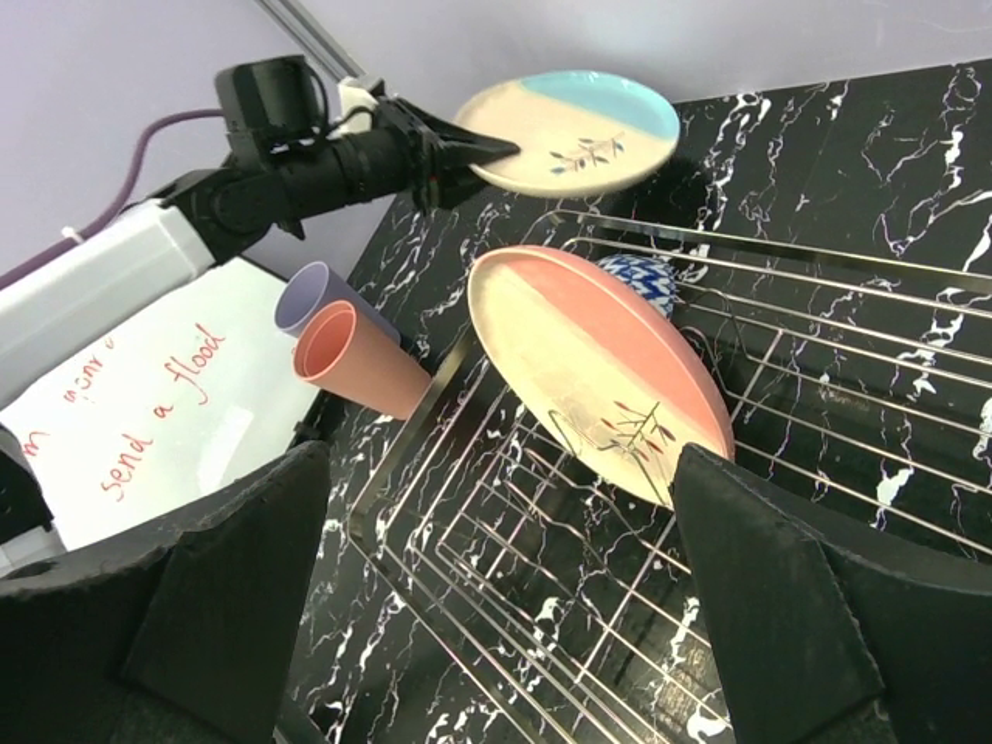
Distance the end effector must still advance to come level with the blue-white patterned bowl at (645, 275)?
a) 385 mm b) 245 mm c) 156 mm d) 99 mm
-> b
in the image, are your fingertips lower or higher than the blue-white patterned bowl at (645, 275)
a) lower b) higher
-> a
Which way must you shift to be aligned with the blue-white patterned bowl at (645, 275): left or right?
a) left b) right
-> b
